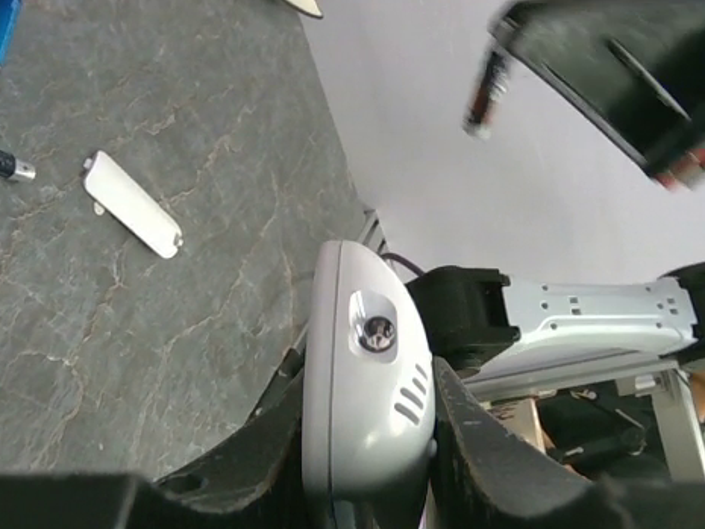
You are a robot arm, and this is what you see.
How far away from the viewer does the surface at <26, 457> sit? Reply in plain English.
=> The depth is 21.7 cm.
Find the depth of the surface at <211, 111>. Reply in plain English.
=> Its depth is about 42.4 cm.
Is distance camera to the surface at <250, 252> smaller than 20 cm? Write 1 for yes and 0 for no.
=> 0
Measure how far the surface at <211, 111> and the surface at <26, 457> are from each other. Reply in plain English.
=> Approximately 27.3 cm.
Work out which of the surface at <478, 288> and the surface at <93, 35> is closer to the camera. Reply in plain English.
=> Closer: the surface at <93, 35>
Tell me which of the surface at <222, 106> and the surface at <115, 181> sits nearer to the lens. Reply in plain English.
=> The nearer one is the surface at <115, 181>.
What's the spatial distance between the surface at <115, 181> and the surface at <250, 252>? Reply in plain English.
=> The distance is about 13.8 cm.
